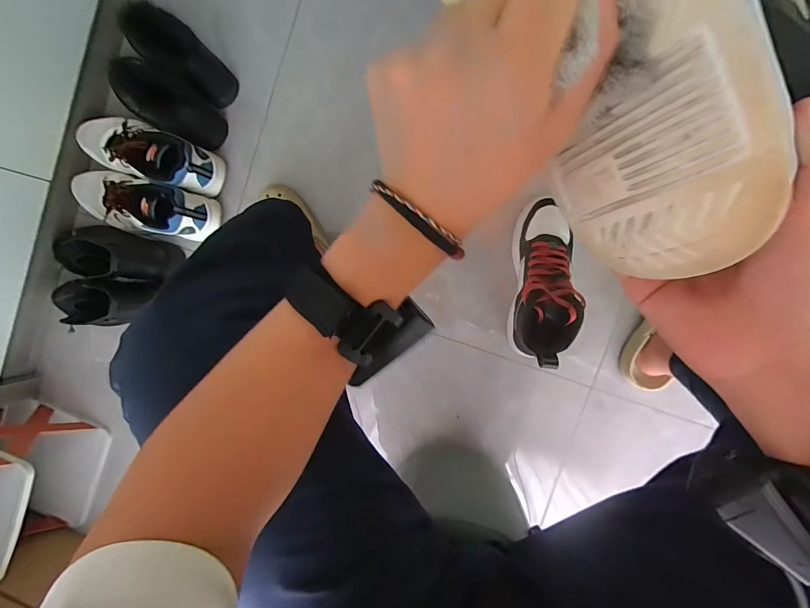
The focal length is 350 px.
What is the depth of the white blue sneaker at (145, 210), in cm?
68.7
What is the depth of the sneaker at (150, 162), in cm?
69.9
